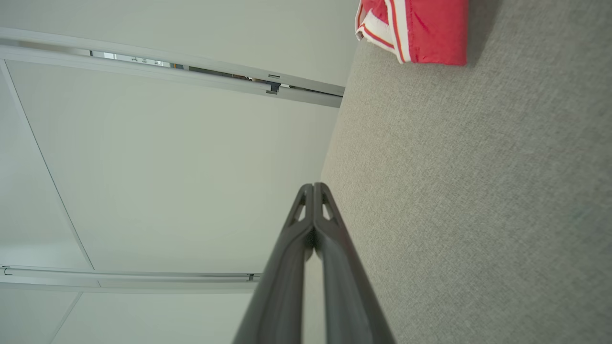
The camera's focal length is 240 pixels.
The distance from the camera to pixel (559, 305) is 11.3cm.
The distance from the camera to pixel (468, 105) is 16.6cm.
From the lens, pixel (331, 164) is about 44.5cm away.
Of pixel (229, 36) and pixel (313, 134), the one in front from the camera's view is pixel (229, 36).
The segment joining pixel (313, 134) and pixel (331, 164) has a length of 42.6cm.
